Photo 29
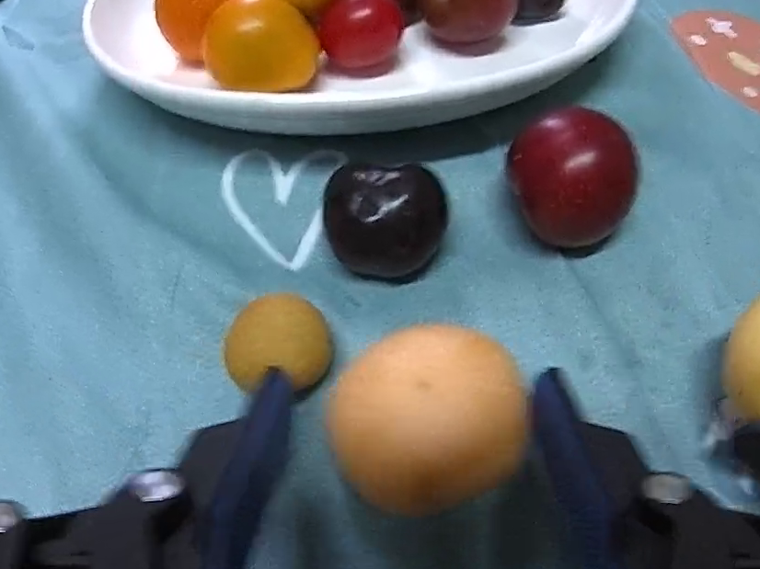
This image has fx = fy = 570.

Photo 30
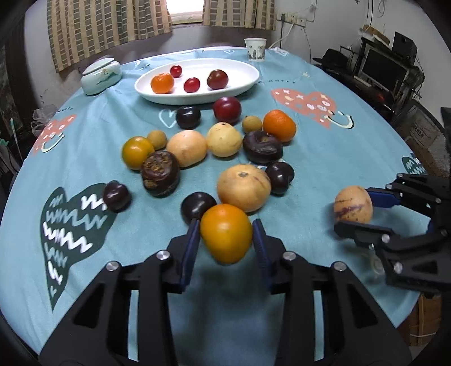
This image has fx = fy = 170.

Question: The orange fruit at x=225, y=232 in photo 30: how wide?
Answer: 1.4 inches

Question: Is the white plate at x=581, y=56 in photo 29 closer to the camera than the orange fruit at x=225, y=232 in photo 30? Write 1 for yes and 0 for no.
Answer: 0

